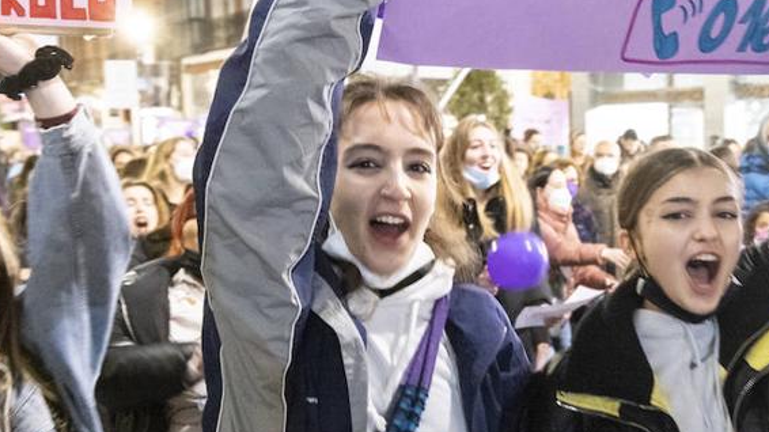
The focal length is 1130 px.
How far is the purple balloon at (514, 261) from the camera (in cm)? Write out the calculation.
Edge pixels: (485, 262), (549, 262)
Actual span ≈ 32.3 cm
Span in the image = 549 − 485 = 64 px
Distance from the camera = focal length × actual span / span in the image = 1130 × 32.3 / 64 = 570.3 cm
